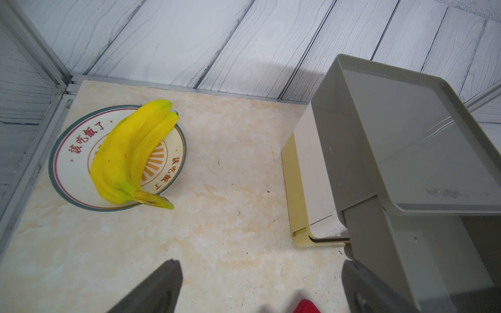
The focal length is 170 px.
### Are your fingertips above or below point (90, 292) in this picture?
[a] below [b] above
[b] above

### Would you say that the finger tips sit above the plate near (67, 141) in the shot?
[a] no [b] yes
[a] no

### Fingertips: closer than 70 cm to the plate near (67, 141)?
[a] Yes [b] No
[a] Yes

